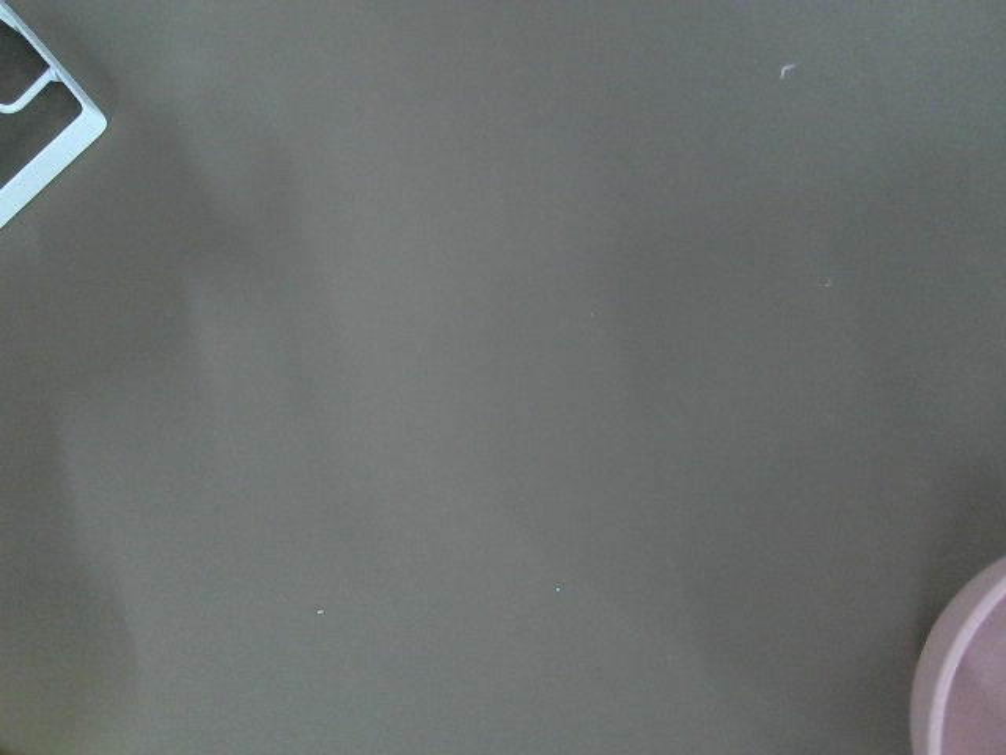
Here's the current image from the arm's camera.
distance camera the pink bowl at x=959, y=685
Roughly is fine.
244 millimetres.
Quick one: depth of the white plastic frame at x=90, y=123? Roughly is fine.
303 millimetres.
